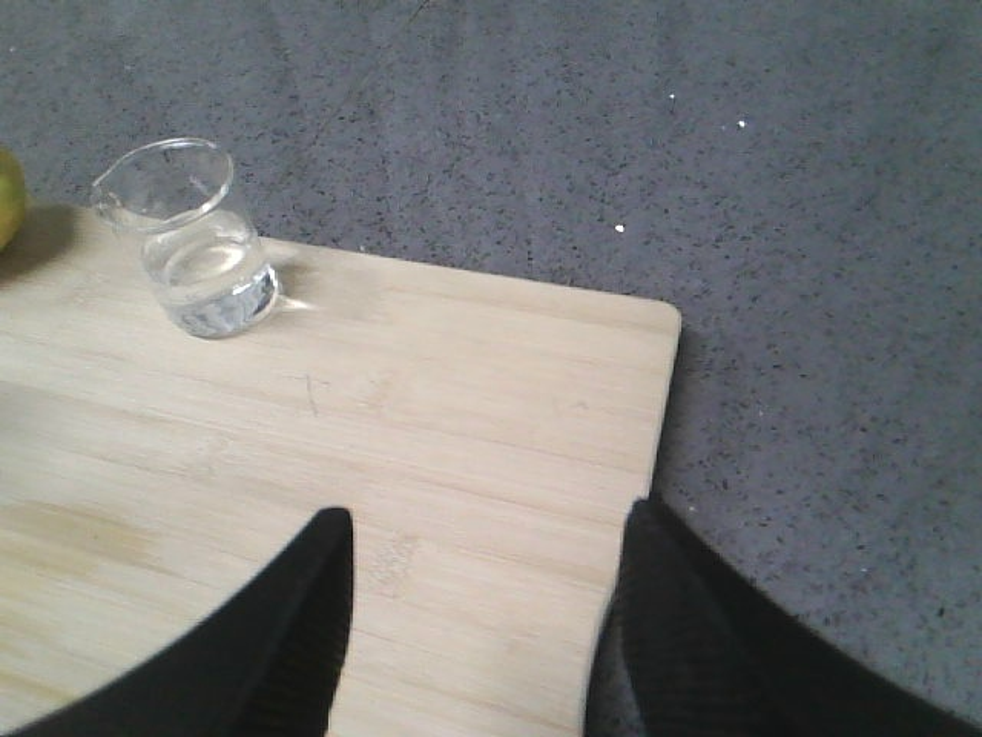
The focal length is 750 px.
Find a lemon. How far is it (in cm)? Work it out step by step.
Position in the image: (11, 175)
Edge pixels: (13, 155), (13, 237)
Size in the image = 237 - 155 = 82 px
Actual size: about 3.5 cm
Depth = focal length * actual size / size in the image = 750 * 3.5 / 82 = 32.0 cm
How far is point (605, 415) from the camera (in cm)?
25.9
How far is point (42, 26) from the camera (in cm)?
52.0
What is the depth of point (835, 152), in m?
0.371
